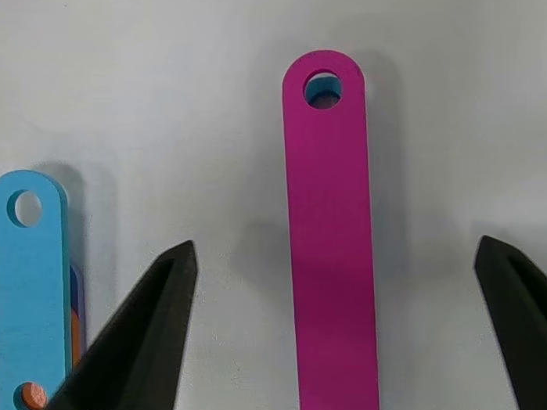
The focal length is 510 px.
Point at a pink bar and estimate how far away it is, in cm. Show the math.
Pixel: (322, 131)
Edges: (294, 301), (373, 297)
Size in pixels = sqrt((373 - 294)^2 + (301 - 297)^2) = 79 px
Actual size: about 1.9 cm
Depth = focal length * actual size / size in pixels = 510 * 1.9 / 79 = 12.3 cm
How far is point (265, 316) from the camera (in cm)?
13.6
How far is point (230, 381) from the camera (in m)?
0.14
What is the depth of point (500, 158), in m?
0.13
